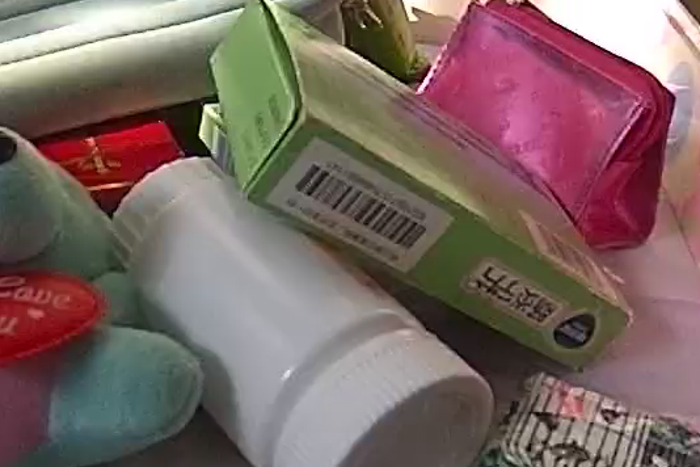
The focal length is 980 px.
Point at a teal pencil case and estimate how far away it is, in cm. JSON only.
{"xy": [42, 55], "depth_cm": 29.2}
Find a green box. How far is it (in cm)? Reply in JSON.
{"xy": [410, 188], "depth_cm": 24.1}
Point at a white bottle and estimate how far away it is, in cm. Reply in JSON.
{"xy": [307, 345], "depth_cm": 21.1}
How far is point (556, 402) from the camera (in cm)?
24.8
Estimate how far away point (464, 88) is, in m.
0.375
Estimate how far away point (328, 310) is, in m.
0.217
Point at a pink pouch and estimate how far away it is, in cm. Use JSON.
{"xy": [555, 120], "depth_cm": 34.5}
